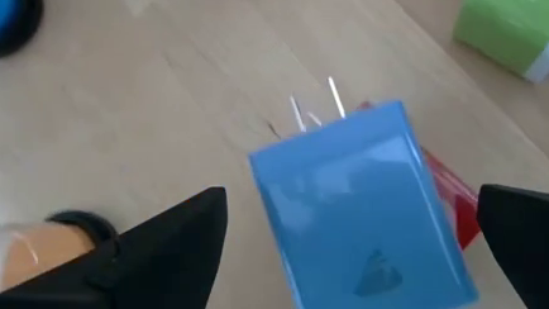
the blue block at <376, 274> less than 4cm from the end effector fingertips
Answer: yes
